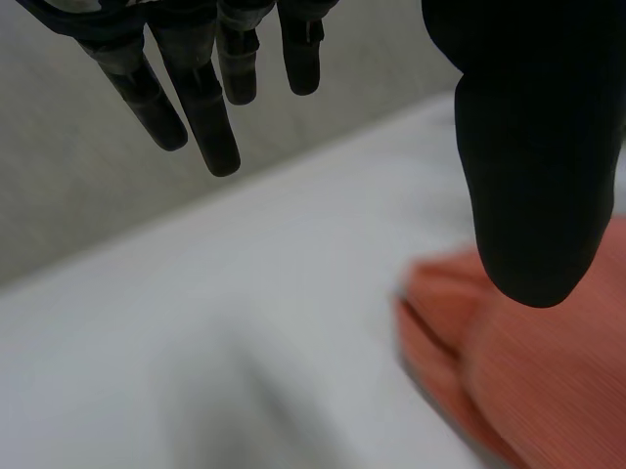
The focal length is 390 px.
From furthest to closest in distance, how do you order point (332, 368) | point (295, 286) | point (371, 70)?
point (371, 70)
point (295, 286)
point (332, 368)

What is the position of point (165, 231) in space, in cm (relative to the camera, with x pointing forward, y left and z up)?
(64.7, 25.0, 1.1)

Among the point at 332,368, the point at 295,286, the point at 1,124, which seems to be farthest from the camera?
the point at 1,124

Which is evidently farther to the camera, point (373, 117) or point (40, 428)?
point (373, 117)

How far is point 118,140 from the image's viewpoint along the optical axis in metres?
0.625

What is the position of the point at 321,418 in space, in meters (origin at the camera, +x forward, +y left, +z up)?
(0.285, -0.006, -0.135)

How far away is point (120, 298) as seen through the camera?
0.495m

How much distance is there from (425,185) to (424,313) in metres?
0.281

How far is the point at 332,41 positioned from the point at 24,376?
0.740 meters

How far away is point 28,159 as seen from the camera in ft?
1.871

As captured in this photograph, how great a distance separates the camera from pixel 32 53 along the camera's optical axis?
0.531m

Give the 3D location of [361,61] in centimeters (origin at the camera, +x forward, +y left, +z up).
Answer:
(82.1, -10.2, 38.0)

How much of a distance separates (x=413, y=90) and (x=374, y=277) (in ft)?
2.226

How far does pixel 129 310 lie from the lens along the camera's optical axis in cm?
46.7

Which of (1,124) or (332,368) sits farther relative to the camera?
(1,124)

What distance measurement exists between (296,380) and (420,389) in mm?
100

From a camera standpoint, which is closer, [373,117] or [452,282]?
[452,282]

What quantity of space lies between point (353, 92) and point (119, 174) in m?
0.503

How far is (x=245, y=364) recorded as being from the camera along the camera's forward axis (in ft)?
1.142

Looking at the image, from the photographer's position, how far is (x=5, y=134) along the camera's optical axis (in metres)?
0.545

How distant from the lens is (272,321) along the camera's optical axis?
0.387 metres

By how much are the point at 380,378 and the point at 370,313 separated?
75 millimetres

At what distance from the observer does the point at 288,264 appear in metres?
0.467
